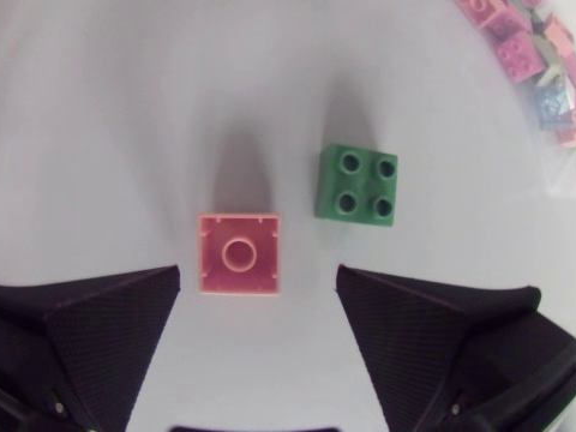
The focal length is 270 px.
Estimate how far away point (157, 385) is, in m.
0.12
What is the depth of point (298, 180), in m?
0.12
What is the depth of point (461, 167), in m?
0.13
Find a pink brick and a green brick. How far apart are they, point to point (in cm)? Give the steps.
Pink brick: pixel (238, 253), depth ≈ 10.6 cm
Green brick: pixel (358, 184), depth ≈ 10.6 cm
Difference across the image ≈ 5.6 cm
Depth difference = 10.6 - 10.6 = 0.0 cm
Total distance = sqrt(difference across the image^2 + depth difference^2) = sqrt(5.6^2 + 0.0^2) = 5.6 cm
